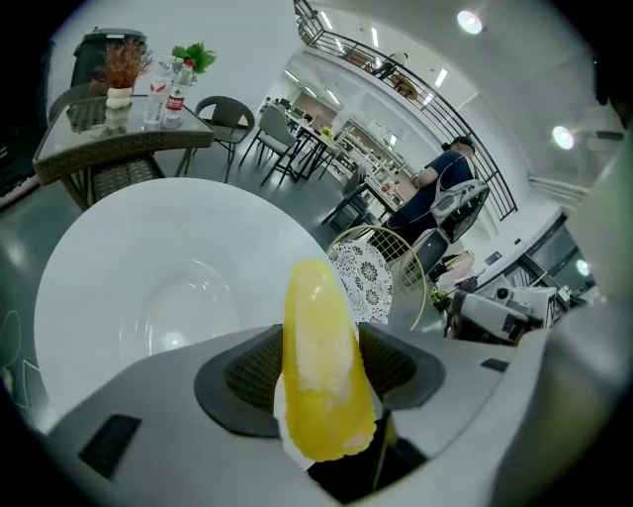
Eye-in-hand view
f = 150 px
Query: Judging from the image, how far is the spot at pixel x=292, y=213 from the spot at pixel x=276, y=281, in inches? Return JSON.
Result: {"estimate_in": 60}
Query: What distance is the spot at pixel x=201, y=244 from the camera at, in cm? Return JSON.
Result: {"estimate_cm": 19}
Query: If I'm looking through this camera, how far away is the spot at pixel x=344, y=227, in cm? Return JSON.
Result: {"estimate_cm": 204}
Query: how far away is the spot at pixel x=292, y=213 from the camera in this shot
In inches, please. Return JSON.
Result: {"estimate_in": 66}
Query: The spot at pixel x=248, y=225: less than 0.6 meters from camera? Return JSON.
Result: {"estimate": true}
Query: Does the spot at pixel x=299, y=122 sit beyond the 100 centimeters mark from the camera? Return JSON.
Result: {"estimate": true}
